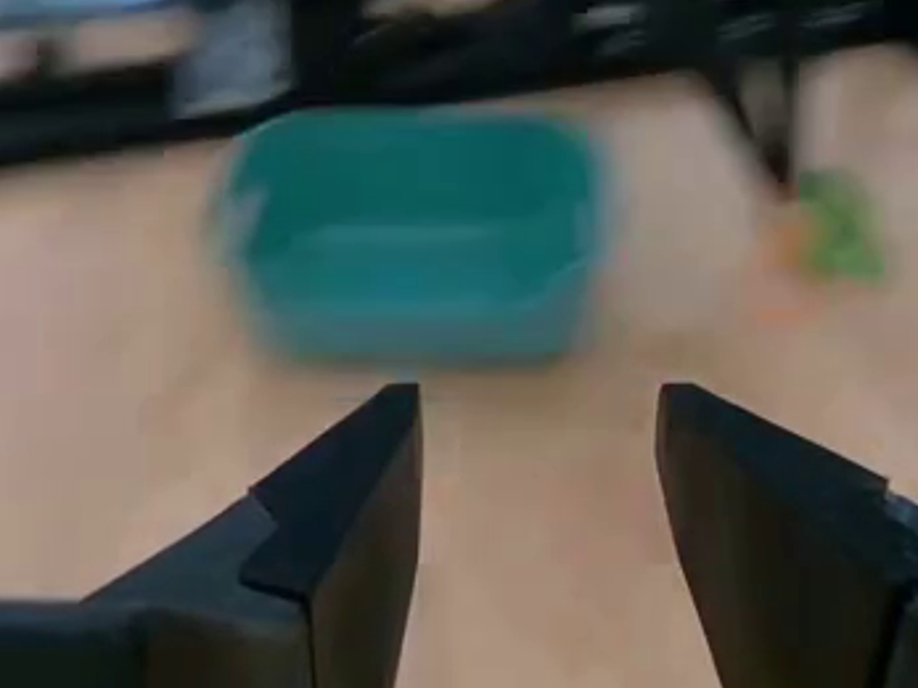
Is the teal basket at pixel [411, 220] beyond where the jaws end up after a 15 inches advance along their pointing direction? Answer in JSON. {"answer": false}
How far to the side of the end effector does the teal basket at pixel [411, 220] lie, in inches? Answer in JSON. Positive means right. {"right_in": -1.5}
